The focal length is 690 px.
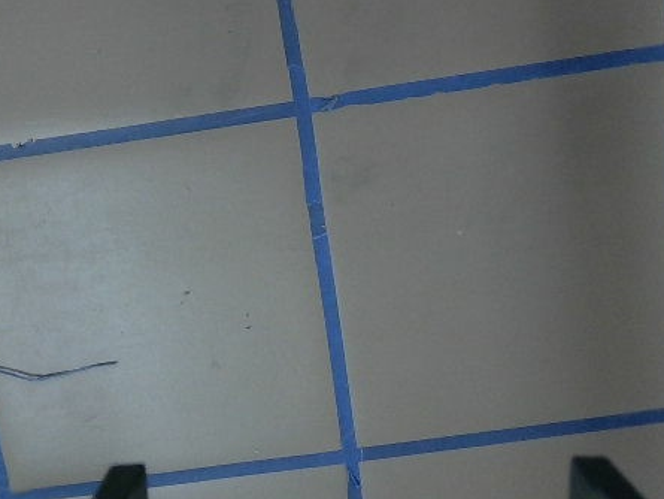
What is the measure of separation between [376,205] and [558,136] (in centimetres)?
12.5

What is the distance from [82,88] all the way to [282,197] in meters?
0.146

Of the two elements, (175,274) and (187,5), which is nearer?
(187,5)

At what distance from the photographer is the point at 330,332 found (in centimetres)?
47.0

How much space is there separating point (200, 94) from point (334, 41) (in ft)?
0.303

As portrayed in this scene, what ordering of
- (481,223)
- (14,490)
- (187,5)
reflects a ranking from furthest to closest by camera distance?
(14,490)
(481,223)
(187,5)

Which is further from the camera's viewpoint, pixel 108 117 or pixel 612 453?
pixel 612 453

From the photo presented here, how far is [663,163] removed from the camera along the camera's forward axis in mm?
452

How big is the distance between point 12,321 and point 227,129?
19.7 centimetres

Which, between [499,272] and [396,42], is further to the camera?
[499,272]

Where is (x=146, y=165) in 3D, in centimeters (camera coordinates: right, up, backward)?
(-12.1, 5.5, -44.5)

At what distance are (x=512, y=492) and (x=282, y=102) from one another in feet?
1.026

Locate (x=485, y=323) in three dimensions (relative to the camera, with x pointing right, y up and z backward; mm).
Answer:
(103, -50, -470)

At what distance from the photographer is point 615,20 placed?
43.3 cm

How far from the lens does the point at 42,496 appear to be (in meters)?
0.489

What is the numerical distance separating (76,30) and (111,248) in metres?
0.142

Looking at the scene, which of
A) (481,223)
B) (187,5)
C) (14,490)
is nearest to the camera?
(187,5)

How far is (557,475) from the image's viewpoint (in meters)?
0.493

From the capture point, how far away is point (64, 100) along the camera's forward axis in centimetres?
43.6

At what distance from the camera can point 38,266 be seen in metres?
0.457

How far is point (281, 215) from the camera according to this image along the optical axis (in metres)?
0.454

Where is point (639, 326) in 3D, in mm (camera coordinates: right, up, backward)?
(206, -51, -473)

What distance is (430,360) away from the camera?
475 millimetres
